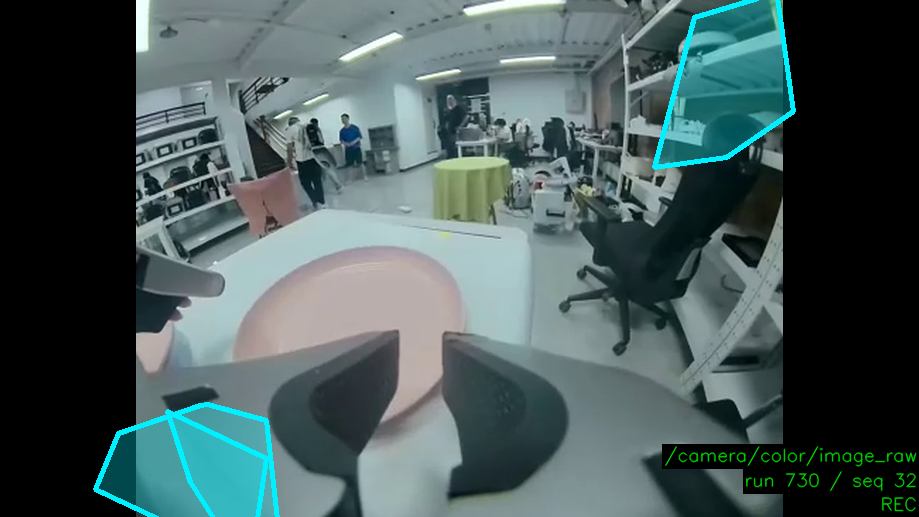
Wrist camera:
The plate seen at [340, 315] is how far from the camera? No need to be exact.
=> About 9 inches
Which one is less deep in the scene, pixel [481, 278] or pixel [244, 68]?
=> Pixel [481, 278]
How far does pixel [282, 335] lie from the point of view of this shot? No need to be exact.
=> About 8 inches
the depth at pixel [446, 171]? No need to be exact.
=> About 57 inches
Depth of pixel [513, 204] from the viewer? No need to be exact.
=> About 104 inches
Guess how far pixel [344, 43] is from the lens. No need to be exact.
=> About 87 inches
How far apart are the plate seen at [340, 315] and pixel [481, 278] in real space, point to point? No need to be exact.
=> About 7 inches
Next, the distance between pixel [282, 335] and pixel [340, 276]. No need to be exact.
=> About 5 inches
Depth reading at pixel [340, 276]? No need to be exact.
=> About 11 inches
